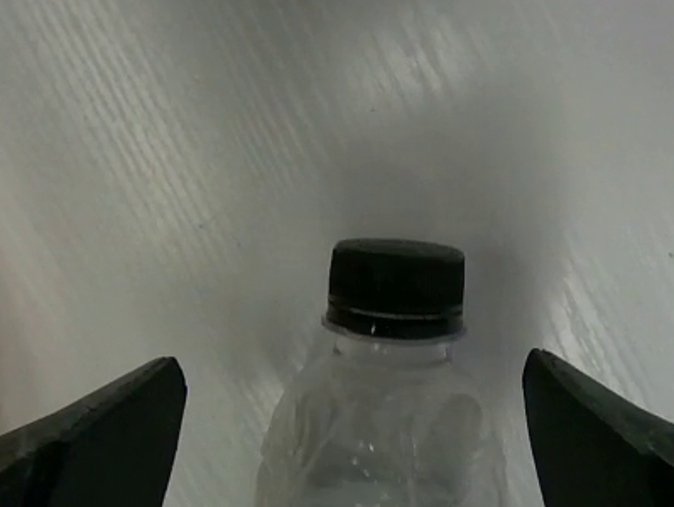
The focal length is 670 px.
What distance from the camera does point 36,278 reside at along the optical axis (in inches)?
7.50

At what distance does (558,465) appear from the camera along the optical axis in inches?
4.67

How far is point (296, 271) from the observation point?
180mm

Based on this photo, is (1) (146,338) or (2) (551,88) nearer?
(2) (551,88)

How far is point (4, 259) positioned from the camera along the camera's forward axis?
191 mm

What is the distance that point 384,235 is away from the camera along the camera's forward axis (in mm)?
175

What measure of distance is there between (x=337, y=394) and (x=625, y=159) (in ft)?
0.30

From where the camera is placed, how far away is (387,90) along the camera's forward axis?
0.553ft

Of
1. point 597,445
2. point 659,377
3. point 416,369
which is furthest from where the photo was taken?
point 659,377

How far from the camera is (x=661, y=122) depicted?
16.1 cm

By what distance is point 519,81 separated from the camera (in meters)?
0.16

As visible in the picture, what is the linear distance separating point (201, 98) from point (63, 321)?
0.07m

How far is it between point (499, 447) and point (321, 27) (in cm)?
12.0

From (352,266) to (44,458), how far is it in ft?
0.25

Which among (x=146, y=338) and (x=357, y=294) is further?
(x=146, y=338)

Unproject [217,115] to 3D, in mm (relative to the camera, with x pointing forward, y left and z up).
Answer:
(176, 31, 35)

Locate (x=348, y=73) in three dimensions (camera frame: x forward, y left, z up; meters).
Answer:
(0.169, -0.003, 0.045)

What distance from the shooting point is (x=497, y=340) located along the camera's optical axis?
0.18 meters

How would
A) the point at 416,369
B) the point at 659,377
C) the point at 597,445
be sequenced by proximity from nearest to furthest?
1. the point at 597,445
2. the point at 416,369
3. the point at 659,377

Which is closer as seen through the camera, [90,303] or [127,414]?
[127,414]

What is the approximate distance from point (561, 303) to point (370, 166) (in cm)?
6.1

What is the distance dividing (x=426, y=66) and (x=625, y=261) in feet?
0.23

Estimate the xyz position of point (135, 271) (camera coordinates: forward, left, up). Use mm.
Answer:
(186, 55, -5)
